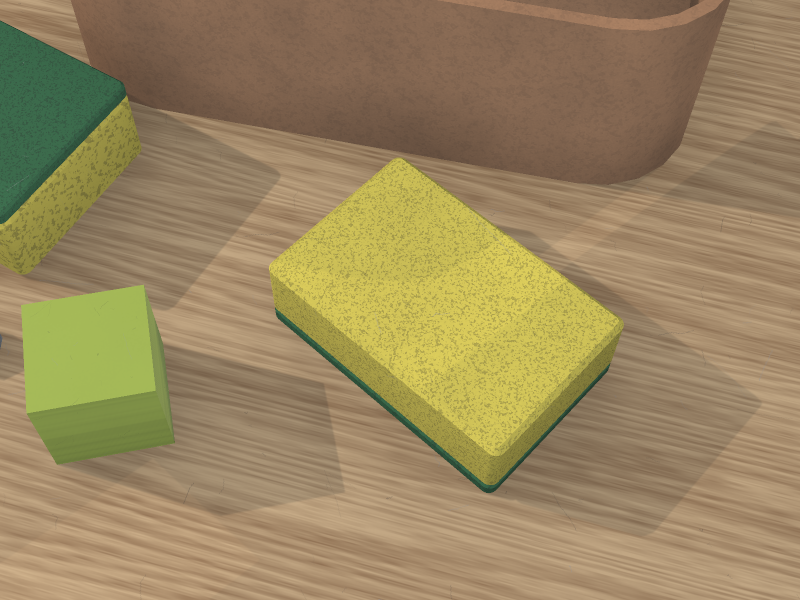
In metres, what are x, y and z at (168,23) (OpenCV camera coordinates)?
(-0.087, -0.103, 0.439)

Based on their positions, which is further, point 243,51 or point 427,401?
point 243,51

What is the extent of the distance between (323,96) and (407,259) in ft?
0.286

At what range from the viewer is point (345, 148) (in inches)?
18.71

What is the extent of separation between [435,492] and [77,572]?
121mm

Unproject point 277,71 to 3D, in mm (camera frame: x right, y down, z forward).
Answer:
(-47, -87, 449)

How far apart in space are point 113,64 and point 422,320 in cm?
17.6

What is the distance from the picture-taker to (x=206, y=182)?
1.527ft

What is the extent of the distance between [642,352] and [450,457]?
0.276 ft

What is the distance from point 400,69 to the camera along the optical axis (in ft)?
1.421

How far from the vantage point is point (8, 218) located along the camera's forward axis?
41.2cm

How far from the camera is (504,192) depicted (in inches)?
18.30

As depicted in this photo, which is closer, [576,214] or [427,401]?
[427,401]

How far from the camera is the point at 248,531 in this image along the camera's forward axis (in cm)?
39.1

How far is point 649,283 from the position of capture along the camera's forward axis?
1.455 ft

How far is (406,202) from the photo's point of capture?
1.377 feet

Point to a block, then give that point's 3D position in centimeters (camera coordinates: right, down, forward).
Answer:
(96, 374), at (-9.7, 2.4, 37.5)

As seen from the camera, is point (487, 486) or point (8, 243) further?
point (8, 243)
